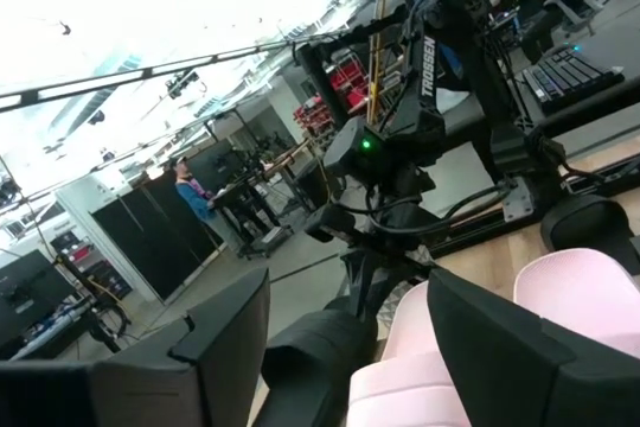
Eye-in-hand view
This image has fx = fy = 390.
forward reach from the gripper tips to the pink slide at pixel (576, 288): 14.4 centimeters
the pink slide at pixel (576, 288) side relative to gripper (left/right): right
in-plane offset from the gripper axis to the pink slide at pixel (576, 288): right: 17.7 centimeters, down: 8.6 centimeters
